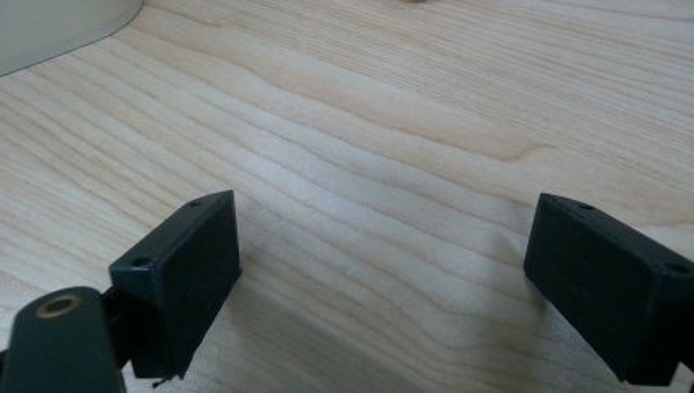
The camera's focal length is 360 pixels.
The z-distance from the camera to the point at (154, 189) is 0.114 m.
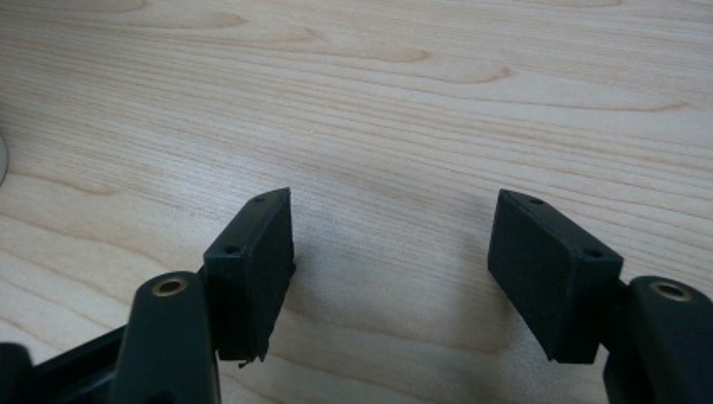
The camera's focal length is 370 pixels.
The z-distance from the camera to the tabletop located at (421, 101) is 0.138 m.
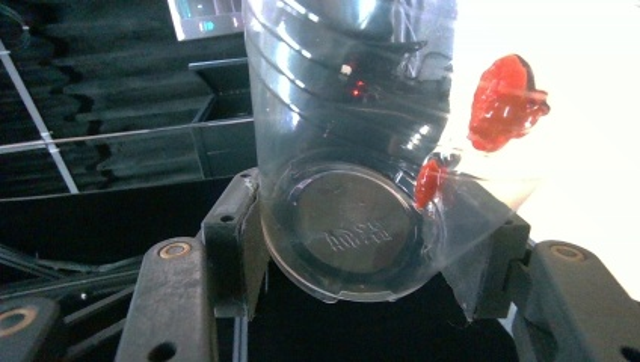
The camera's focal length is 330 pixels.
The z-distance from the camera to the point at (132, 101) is 1.842 m.
